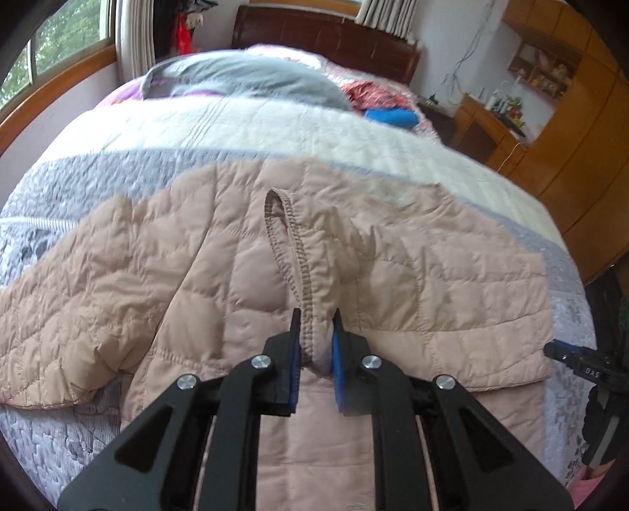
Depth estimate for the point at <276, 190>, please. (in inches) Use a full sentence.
The estimated depth of the point at <276, 190> from the camera is 5.7 in.
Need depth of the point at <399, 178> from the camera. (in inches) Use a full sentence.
In this image, the depth of the point at <399, 178> is roughly 13.2 in.
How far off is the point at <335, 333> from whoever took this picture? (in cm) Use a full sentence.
The point at <335, 333> appears at a camera distance of 10.2 cm.
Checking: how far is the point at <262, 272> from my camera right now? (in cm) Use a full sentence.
From the viewpoint of this photo, the point at <262, 272> is 19.1 cm away.
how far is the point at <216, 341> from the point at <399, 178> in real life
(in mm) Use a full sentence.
A straight line from the point at <399, 178> to the point at <216, 341> would be 322 mm long.
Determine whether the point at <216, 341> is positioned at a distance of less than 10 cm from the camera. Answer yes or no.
No.
